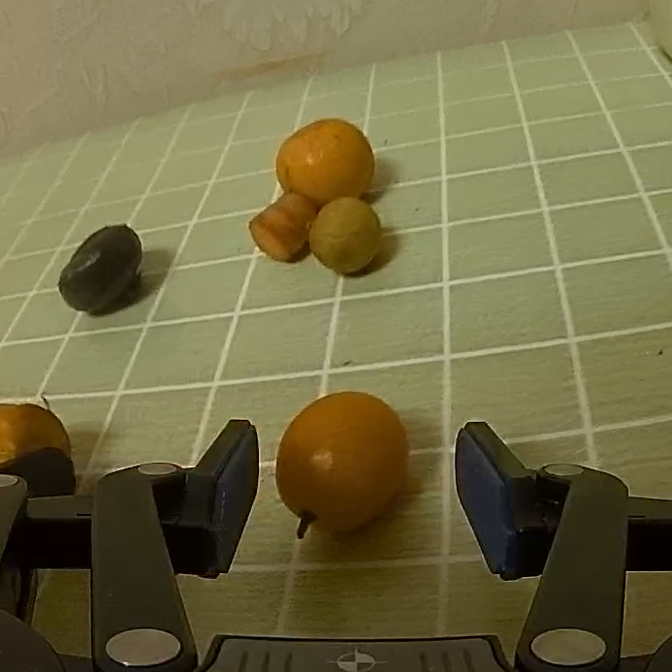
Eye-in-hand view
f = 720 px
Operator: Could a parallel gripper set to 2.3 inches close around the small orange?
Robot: Yep
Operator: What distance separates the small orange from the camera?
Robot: Around 6.3 inches
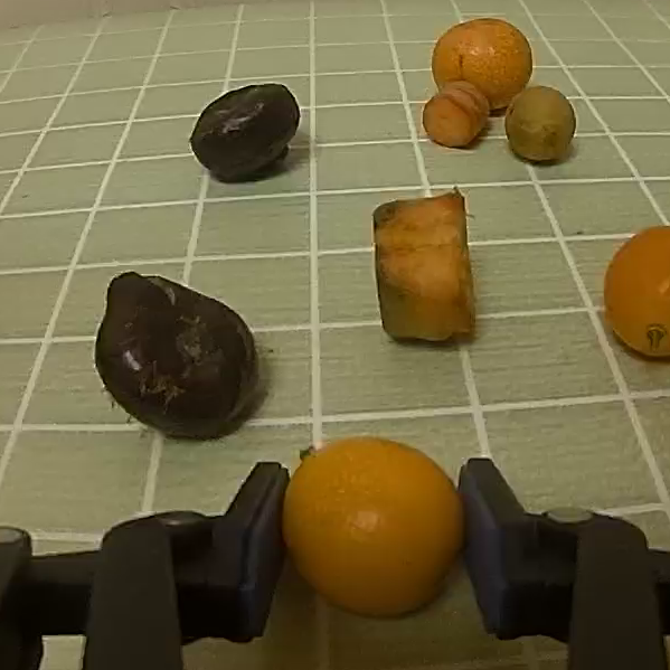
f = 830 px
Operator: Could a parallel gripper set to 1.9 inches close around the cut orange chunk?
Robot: Yep
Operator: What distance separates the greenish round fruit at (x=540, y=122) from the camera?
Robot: Around 10.7 inches
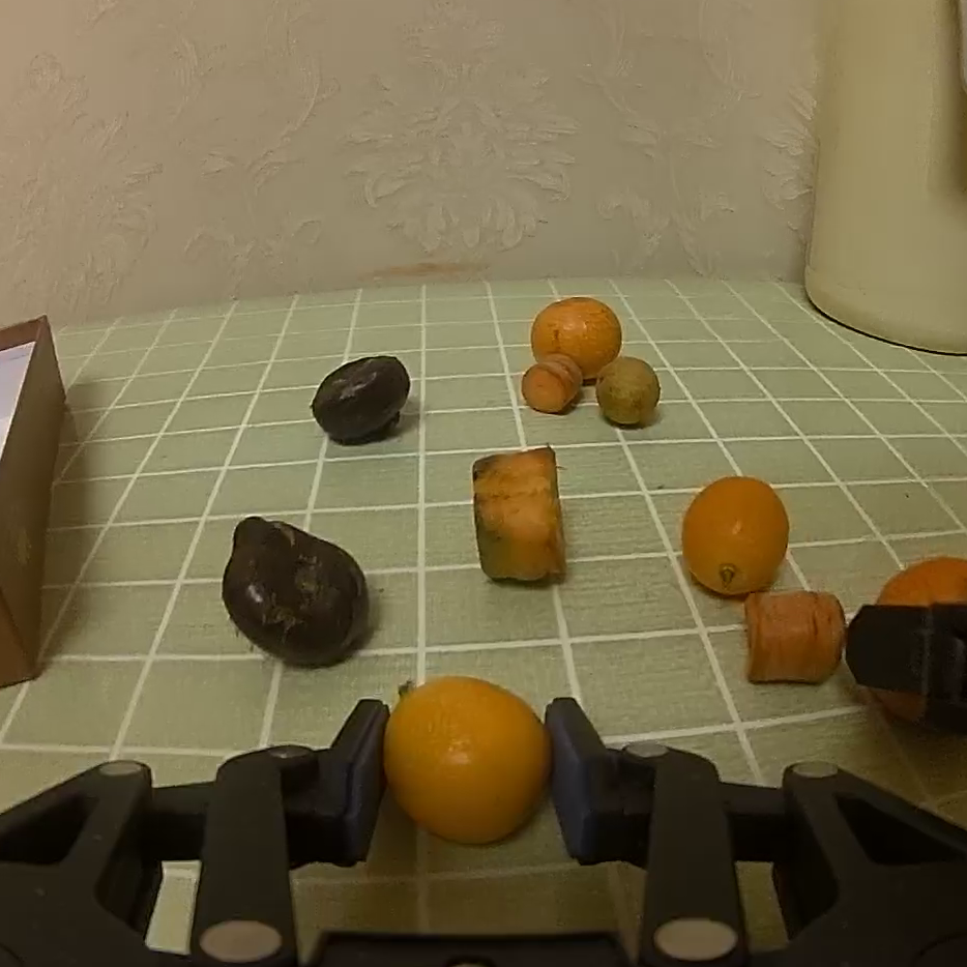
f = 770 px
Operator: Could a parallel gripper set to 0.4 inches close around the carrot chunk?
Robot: Nope
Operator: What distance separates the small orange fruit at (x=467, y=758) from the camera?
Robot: Around 5.1 inches
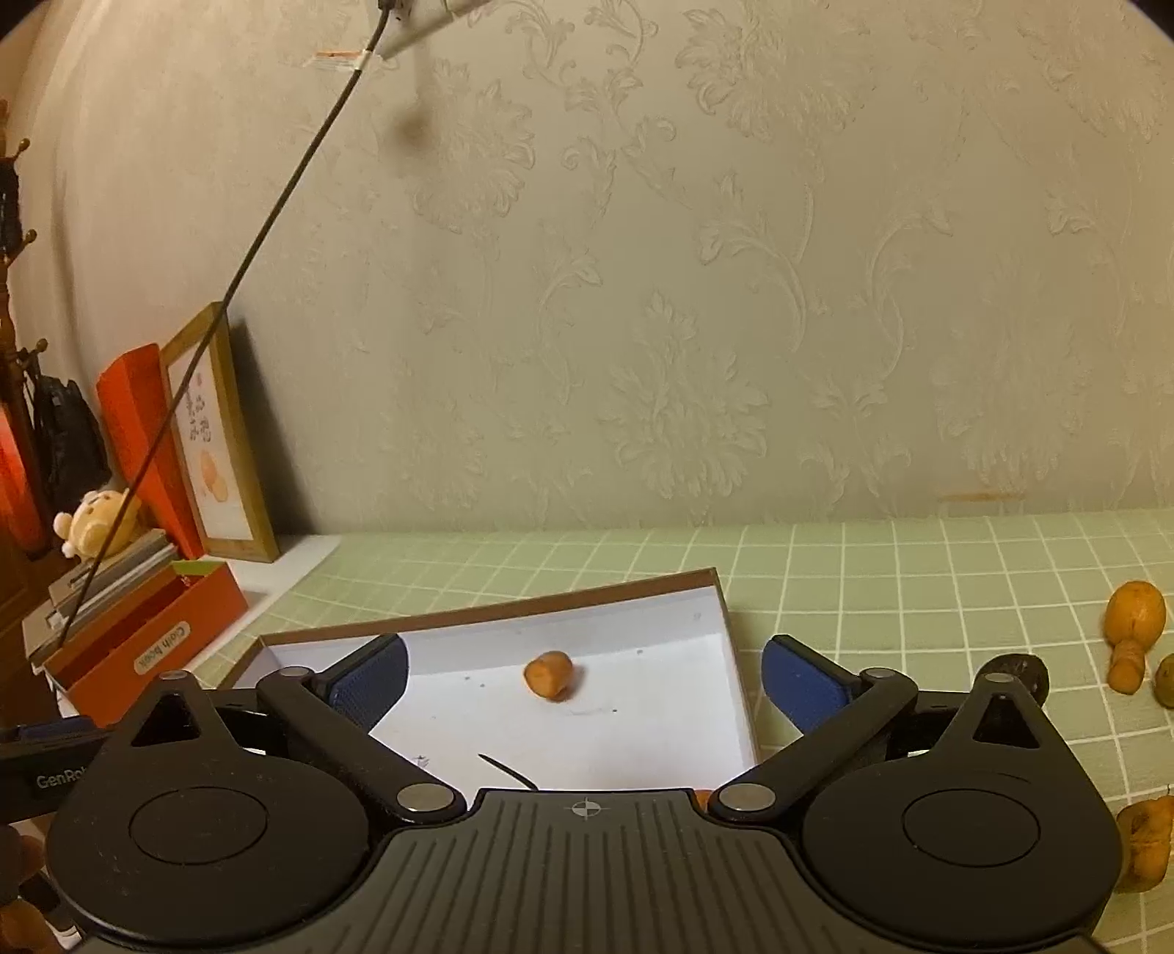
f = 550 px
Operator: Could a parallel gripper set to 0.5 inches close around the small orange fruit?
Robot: Nope
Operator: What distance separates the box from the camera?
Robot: Around 12.4 inches
